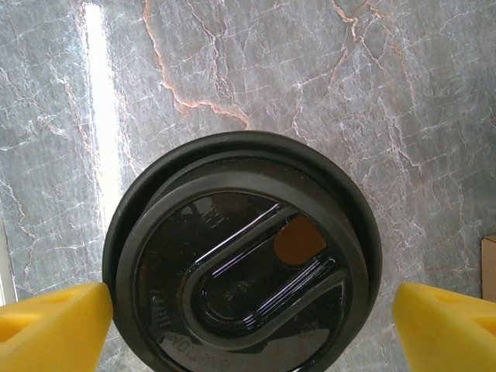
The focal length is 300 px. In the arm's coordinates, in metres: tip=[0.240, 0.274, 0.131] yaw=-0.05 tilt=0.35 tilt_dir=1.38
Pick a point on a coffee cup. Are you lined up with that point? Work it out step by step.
Coffee cup: pixel (246, 273)
Spot straight below the gripper: (252, 297)
Offset right in the picture ≈ -0.001 m
Offset up in the picture ≈ 0.010 m
Picture right, in the arm's axes = (cos(yaw), sin(yaw)) = (cos(-0.05), sin(-0.05)) = (0.999, -0.050)
Picture up, in the arm's axes = (-sin(yaw), cos(yaw)) = (0.050, 0.999)
Move = offset right × picture right + offset up × picture up = -0.001 × (0.999, -0.050) + 0.010 × (0.050, 0.999) = (0.000, 0.010) m
Target = tip + move = (0.240, 0.274) + (0.000, 0.010) = (0.240, 0.284) m
Length of the move = √(0.000² + 0.010²) = 0.010 m
Lined up (within 0.02 m)? 0.010 < 0.02, so yes
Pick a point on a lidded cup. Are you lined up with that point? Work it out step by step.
Lidded cup: pixel (244, 233)
Spot straight below the gripper: (252, 297)
Offset right in the picture ≈ -0.002 m
Offset up in the picture ≈ 0.023 m
Picture right, in the arm's axes = (cos(yaw), sin(yaw)) = (cos(-0.05), sin(-0.05)) = (0.999, -0.050)
Picture up, in the arm's axes = (-sin(yaw), cos(yaw)) = (0.050, 0.999)
Move = offset right × picture right + offset up × picture up = -0.002 × (0.999, -0.050) + 0.023 × (0.050, 0.999) = (-0.001, 0.023) m
Target = tip + move = (0.240, 0.274) + (-0.001, 0.023) = (0.239, 0.297) m
Length of the move = √((-0.001)² + 0.023²) = 0.023 m
Lined up (within 0.02 m)? 0.023 ≥ 0.02, so no
